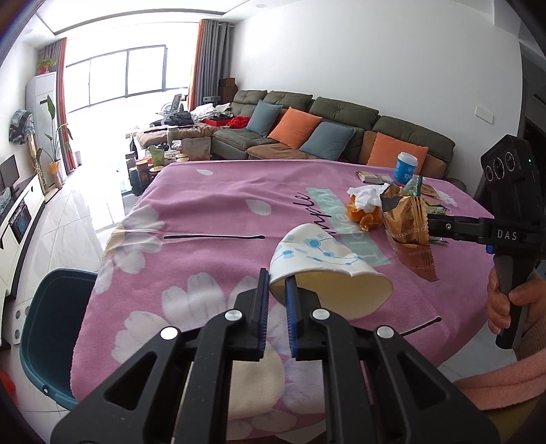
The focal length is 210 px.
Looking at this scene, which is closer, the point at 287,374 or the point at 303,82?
the point at 287,374

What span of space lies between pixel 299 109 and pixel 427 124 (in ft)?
4.098

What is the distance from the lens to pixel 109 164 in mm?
2186

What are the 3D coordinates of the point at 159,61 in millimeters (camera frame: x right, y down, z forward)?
(-2450, -3348, 2967)

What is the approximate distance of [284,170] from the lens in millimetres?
391

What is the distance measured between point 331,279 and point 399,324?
0.101m

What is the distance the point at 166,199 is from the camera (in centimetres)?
25.2

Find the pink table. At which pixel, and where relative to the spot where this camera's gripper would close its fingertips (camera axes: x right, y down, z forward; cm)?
(212, 219), offset (-7.4, -3.6, 10.8)

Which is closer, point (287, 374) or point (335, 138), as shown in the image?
point (287, 374)

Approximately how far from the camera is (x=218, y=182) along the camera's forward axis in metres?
0.322

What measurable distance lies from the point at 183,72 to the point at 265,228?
4.983 metres

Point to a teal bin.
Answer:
[51,328]

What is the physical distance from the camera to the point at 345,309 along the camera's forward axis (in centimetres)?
13.3

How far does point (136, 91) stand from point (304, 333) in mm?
4995

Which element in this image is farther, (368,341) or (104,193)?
(104,193)

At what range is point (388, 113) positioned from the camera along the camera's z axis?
143.1cm

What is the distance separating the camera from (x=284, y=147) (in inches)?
67.28

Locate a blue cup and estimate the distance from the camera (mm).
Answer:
[406,167], 451 mm

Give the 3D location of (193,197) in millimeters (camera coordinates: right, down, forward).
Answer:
(-107, -29, 259)

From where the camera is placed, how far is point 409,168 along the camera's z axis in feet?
1.465
